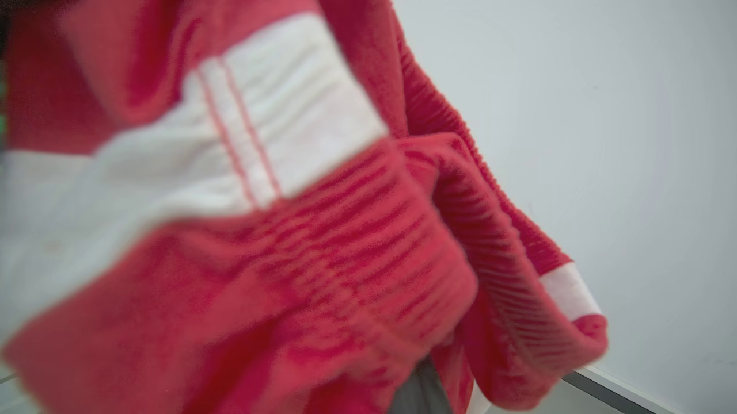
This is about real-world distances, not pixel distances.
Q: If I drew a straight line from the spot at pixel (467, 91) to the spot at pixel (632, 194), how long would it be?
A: Approximately 36.4 cm.
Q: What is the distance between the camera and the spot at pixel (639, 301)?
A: Approximately 49.6 cm.
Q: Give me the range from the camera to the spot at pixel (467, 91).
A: Approximately 60.1 cm.
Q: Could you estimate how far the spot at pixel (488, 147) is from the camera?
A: Approximately 60.5 cm.
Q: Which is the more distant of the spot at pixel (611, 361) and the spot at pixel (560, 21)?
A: The spot at pixel (611, 361).
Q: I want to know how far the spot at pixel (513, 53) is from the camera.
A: Approximately 51.6 cm.
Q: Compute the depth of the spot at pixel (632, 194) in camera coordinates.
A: Approximately 45.8 cm.
